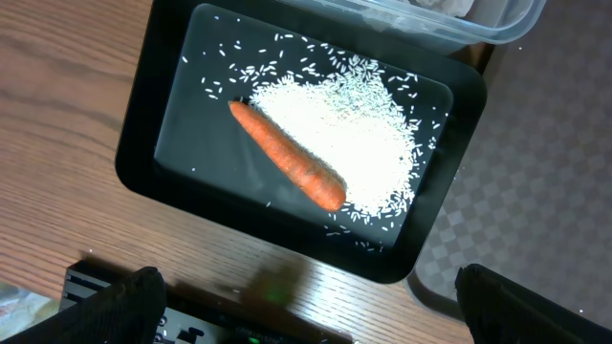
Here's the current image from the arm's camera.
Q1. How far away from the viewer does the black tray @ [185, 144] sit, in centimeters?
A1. approximately 29.9 centimeters

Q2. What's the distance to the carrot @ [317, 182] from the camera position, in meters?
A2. approximately 0.267 meters

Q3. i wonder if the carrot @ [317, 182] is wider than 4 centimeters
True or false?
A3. false

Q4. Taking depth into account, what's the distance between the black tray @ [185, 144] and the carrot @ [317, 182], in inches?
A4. approximately 5.3 inches

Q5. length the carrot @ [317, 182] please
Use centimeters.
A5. approximately 13.6 centimeters

